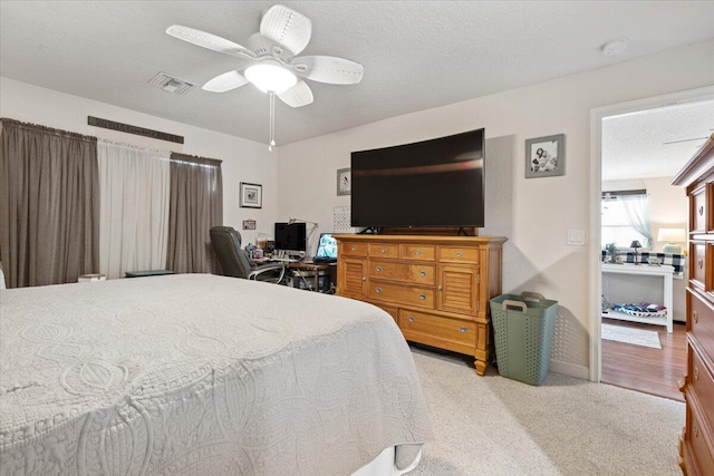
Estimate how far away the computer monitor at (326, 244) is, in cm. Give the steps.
Edge pixels: (326, 232), (326, 259)
Real size: about 34.1 cm
Apparent size = 259 - 232 = 27 px
Focal length: about 320 px
Depth = focal length * real size / apparent size = 320 * 34.1 / 27 = 404.1 cm
